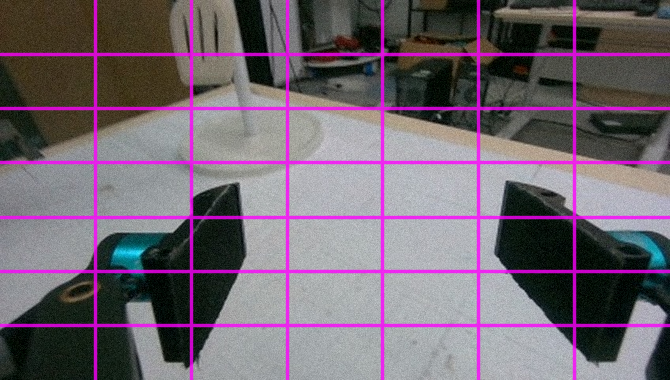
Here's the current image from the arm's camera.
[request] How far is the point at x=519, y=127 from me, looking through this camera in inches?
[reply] 72.6 inches
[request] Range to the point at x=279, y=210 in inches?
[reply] 14.6 inches
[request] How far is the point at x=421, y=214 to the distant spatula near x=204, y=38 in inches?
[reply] 12.2 inches
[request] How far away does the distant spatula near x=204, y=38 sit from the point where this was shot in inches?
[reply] 15.4 inches
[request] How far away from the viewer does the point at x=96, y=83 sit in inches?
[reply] 64.9 inches
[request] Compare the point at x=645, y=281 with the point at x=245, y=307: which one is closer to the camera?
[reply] the point at x=645, y=281
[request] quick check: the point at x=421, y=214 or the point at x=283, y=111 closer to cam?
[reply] the point at x=421, y=214
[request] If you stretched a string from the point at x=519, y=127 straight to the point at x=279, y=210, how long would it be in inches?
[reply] 72.6 inches
